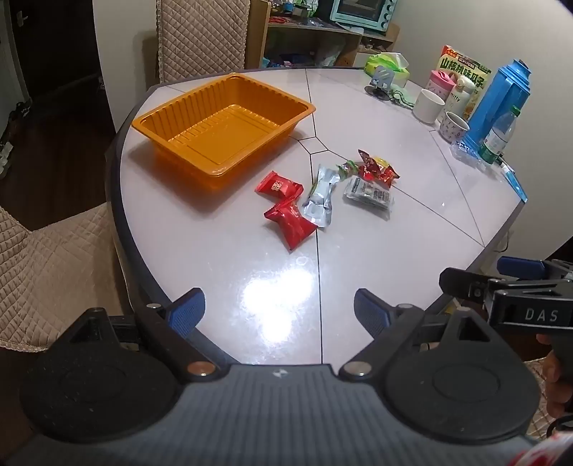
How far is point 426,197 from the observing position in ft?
1.60

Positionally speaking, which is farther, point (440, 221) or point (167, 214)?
point (440, 221)

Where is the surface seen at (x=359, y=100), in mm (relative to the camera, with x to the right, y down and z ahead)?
(225, -363, 682)

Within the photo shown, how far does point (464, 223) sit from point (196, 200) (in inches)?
20.67

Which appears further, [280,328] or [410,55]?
[410,55]

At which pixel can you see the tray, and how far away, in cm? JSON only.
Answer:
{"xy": [285, 97], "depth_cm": 49.0}

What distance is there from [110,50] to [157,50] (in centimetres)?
33.7

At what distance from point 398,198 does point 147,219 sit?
436 mm

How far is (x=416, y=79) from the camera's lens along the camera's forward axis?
129.2cm

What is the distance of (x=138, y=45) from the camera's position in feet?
3.33

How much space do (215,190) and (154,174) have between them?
0.12 m

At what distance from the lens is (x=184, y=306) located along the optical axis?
109 mm

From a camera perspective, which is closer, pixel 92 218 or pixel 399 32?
pixel 92 218

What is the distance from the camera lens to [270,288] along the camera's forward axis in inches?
13.16

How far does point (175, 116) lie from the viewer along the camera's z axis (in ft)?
1.46

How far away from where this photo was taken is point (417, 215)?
45.4 centimetres

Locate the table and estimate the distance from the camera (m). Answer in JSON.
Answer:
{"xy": [412, 118], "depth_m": 0.690}

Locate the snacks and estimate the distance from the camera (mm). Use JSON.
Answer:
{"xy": [322, 190], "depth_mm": 410}

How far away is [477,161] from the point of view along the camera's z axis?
23.68 inches

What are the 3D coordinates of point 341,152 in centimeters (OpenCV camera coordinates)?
(12.3, -15.1, 51.6)
